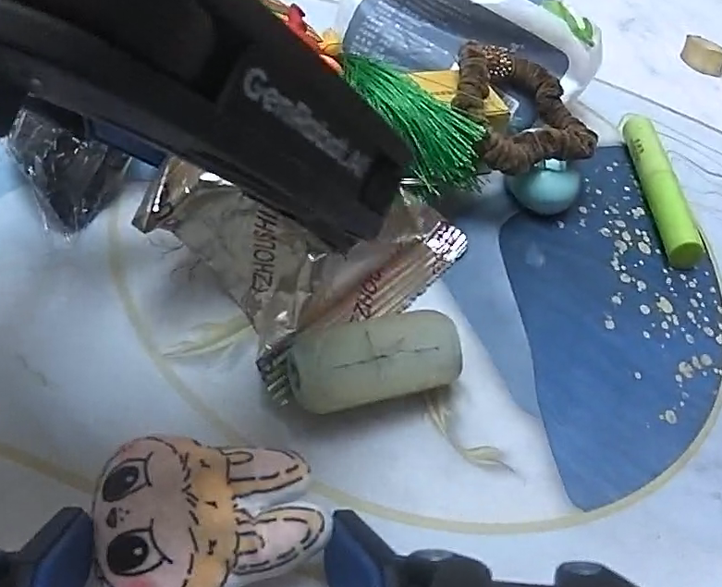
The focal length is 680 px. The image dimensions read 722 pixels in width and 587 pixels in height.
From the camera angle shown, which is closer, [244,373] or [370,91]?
[244,373]

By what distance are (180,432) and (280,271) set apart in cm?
5.4

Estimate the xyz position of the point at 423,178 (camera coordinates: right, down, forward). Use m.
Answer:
(0.023, -0.040, 0.239)

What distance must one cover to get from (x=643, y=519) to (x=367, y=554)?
5.00 inches

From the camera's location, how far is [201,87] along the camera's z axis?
3.10 inches

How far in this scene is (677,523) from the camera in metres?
0.196

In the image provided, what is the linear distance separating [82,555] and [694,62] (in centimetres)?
44.0

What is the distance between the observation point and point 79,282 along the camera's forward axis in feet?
0.704

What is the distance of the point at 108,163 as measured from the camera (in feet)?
0.752

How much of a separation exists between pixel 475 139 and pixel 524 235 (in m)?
0.048

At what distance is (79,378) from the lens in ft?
0.631

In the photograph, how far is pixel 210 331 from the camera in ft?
0.691

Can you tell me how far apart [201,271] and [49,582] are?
141 millimetres

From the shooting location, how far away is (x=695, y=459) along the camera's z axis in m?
0.212

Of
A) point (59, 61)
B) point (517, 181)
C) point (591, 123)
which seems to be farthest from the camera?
point (591, 123)

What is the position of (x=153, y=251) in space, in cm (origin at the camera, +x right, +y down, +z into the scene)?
(-7.0, -1.5, 22.7)

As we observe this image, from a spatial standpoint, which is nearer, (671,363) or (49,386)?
(49,386)

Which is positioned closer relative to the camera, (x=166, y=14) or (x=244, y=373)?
(x=166, y=14)

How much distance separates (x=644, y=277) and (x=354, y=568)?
0.646 feet

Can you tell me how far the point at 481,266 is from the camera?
247 millimetres

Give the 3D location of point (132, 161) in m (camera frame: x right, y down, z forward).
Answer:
(-0.083, -0.051, 0.244)

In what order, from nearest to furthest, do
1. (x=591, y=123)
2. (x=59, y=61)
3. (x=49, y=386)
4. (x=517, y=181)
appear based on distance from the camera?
(x=59, y=61)
(x=49, y=386)
(x=517, y=181)
(x=591, y=123)

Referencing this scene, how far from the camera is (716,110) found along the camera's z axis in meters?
0.368
